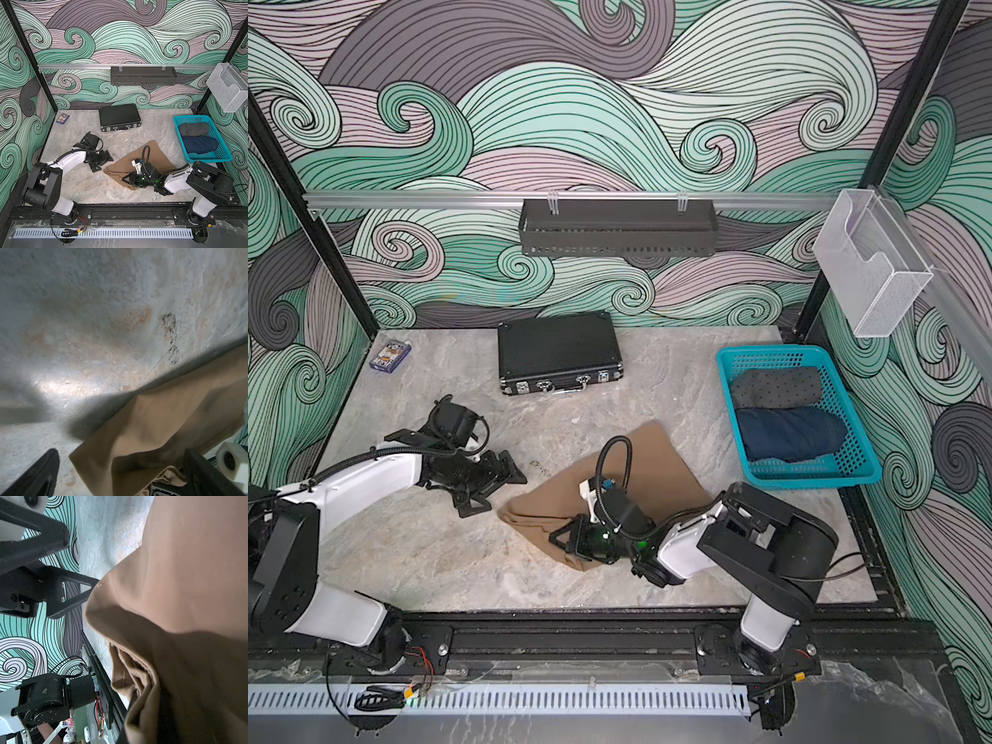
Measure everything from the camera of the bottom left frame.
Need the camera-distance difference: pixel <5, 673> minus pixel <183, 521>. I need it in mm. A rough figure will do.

approx. 478 millimeters

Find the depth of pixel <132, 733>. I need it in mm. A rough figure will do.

approx. 63 millimeters

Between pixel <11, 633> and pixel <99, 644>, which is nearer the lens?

pixel <99, 644>

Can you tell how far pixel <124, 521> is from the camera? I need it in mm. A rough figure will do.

approx. 160 millimeters

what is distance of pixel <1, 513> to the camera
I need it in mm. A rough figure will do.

approx. 100 millimeters

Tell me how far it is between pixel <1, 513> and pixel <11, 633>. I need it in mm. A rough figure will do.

approx. 524 millimeters

